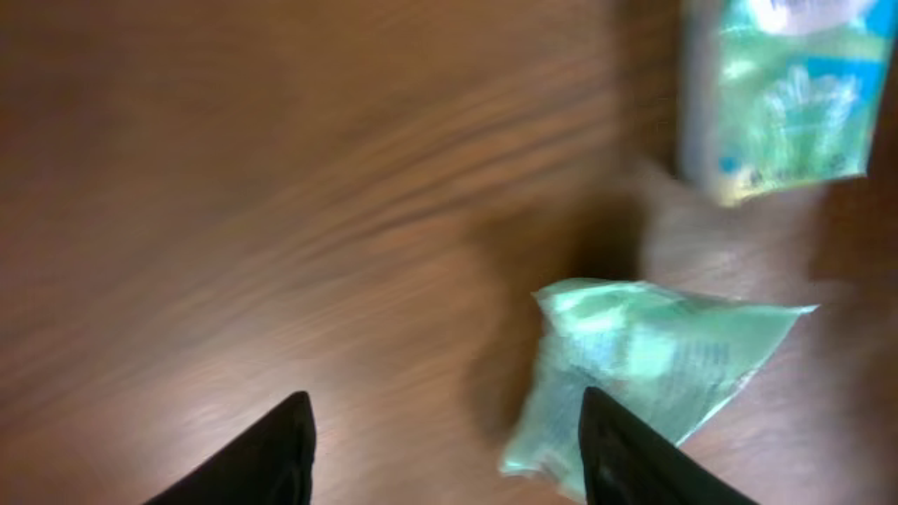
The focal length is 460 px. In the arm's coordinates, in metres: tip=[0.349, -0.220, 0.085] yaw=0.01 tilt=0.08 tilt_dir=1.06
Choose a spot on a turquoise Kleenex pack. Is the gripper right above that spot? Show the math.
Turquoise Kleenex pack: at (787, 56)
Where the gripper would land: (439, 245)
Offset right in the image ≈ 0.104 m
Offset up in the image ≈ 0.072 m
Image right, in the arm's axes = (cos(yaw), sin(yaw)) = (cos(0.01), sin(0.01)) = (1.000, 0.010)
Image up, in the arm's axes = (-sin(yaw), cos(yaw)) = (-0.010, 1.000)
Move = offset right × image right + offset up × image up = 0.104 × (1.000, 0.010) + 0.072 × (-0.010, 1.000) = (0.103, 0.073) m
New position = tip + move = (0.349, -0.220) + (0.103, 0.073) = (0.452, -0.147) m
Length of the move = √(0.103² + 0.073²) = 0.126 m
Lined up (within 0.02 m)? 0.126 ≥ 0.02, so no
